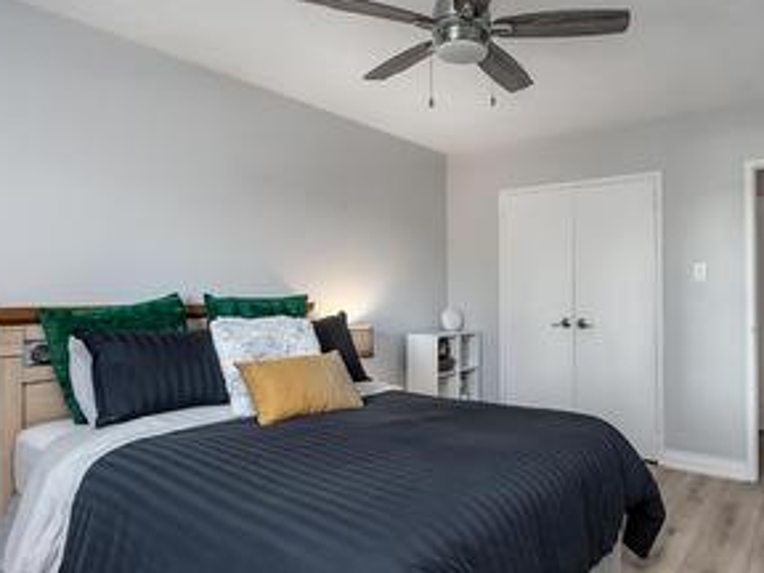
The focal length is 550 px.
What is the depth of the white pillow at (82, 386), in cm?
211.5
